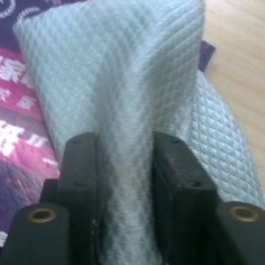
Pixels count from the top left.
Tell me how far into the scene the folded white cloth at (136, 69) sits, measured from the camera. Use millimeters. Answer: Approx. 86 millimeters.
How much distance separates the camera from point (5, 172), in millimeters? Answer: Approx. 110 millimeters.
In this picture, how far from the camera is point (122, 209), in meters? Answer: Approx. 0.076 meters.
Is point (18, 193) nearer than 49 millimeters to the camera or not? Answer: Nope.
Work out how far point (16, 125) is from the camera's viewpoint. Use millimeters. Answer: Approx. 117 millimeters.
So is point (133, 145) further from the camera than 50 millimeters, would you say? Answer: Yep.
